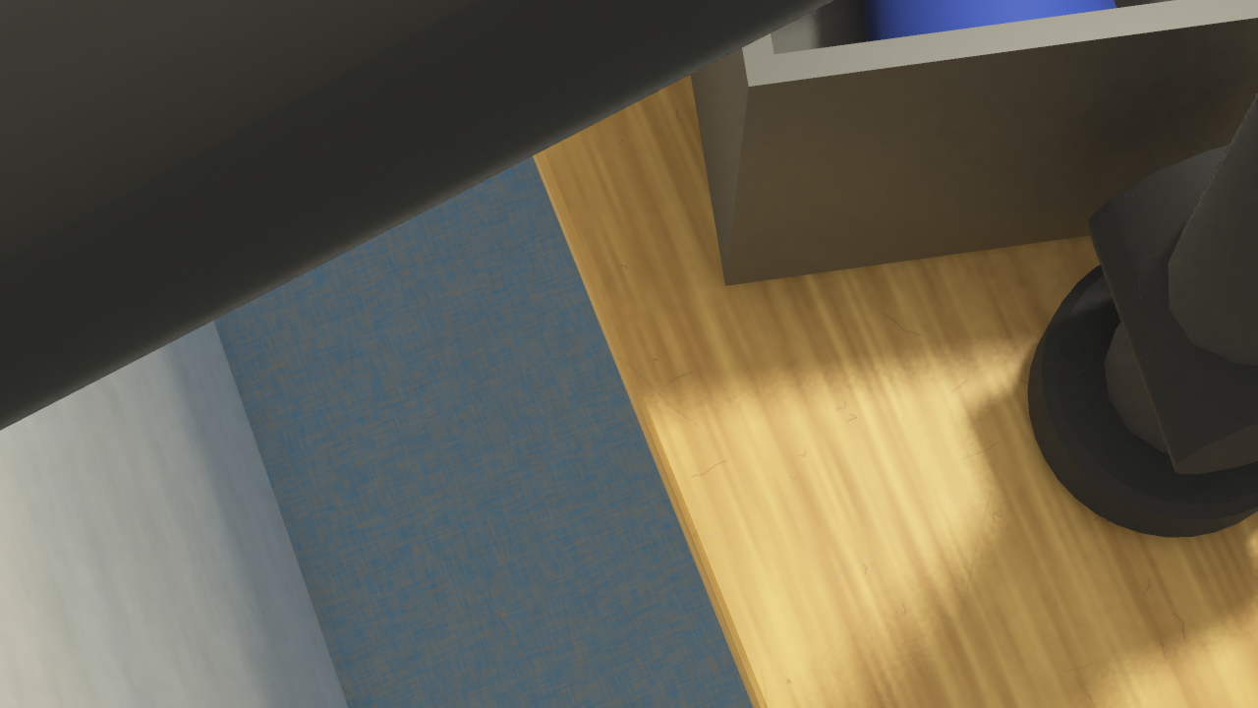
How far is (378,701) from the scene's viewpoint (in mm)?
1630

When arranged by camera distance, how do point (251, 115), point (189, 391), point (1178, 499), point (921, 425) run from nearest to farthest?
point (251, 115)
point (1178, 499)
point (921, 425)
point (189, 391)

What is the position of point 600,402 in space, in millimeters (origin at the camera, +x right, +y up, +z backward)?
(-22, -38, -1694)

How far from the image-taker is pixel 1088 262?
75.4 centimetres

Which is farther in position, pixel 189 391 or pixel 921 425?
pixel 189 391

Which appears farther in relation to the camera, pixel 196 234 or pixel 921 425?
pixel 921 425

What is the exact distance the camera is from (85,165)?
0.280 metres

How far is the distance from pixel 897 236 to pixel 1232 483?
0.133 metres

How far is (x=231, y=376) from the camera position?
168.7 cm

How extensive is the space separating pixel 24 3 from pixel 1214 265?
359 millimetres

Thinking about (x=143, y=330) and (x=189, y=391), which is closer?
(x=143, y=330)

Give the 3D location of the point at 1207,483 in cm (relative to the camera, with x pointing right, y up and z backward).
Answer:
(18.3, -4.1, -69.4)

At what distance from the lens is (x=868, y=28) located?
0.723 m

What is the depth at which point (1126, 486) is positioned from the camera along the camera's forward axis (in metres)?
0.694

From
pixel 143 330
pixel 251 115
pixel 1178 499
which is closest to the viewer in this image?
pixel 251 115

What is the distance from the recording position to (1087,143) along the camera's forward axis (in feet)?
2.188

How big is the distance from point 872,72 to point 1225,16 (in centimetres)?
9.7

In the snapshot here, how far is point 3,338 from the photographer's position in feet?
0.974

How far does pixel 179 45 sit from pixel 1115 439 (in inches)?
18.90

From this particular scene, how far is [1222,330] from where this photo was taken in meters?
0.587

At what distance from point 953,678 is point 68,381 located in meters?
0.456

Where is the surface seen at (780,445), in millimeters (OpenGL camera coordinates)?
(51, -31, -736)

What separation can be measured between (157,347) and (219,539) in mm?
900
